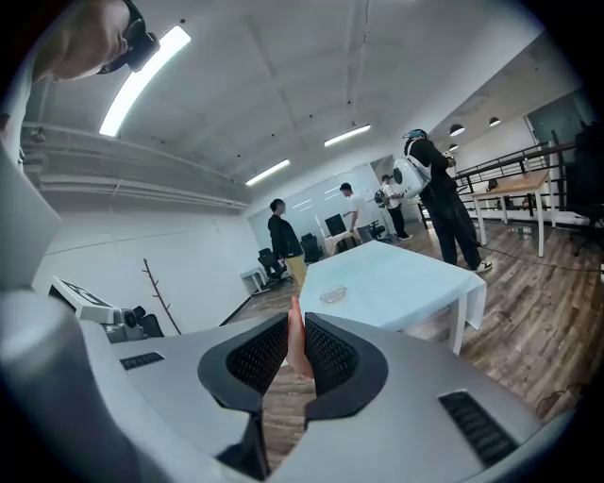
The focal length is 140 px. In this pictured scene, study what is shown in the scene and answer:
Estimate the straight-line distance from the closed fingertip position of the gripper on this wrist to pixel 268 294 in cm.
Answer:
350.6

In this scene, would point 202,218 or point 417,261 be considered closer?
point 417,261

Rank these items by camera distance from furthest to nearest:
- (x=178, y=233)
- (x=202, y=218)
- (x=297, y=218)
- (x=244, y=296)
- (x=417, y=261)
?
(x=297, y=218), (x=244, y=296), (x=202, y=218), (x=178, y=233), (x=417, y=261)

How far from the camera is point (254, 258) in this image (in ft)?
13.844

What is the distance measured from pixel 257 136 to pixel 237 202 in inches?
67.72

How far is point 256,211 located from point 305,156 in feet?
7.452

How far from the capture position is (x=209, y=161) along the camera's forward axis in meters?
2.751

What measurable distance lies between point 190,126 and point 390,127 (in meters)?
4.801

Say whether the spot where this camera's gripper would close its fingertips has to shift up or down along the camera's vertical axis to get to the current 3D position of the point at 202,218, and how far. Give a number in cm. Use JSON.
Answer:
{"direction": "up", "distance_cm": 56.5}

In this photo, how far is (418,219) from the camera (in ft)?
11.847

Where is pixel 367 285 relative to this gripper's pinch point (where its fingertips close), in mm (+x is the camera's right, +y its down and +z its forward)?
(341, 173, 562)

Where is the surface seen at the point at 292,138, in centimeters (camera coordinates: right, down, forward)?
(-24.5, -264.1, 319.3)

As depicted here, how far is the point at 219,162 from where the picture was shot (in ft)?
9.634

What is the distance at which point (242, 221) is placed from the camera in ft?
14.010

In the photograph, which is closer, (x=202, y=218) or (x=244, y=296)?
(x=202, y=218)

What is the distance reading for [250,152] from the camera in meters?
3.105

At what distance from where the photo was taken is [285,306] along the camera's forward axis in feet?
7.787

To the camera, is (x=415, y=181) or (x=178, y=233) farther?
(x=178, y=233)

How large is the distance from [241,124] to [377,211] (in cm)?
397.9

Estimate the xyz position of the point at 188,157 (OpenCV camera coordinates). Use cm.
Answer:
(-238.5, -176.7, 226.8)

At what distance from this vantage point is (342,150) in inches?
147.87

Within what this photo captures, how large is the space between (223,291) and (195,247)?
1068mm

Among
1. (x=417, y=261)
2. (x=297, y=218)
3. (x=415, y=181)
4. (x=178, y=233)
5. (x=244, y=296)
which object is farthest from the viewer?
(x=297, y=218)

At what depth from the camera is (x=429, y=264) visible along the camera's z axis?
1.749 feet

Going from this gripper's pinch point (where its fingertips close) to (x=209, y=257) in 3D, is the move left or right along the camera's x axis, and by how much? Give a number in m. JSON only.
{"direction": "left", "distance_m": 1.946}

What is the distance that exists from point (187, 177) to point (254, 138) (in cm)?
174.3

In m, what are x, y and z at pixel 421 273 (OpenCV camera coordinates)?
(0.533, 0.144, 0.518)
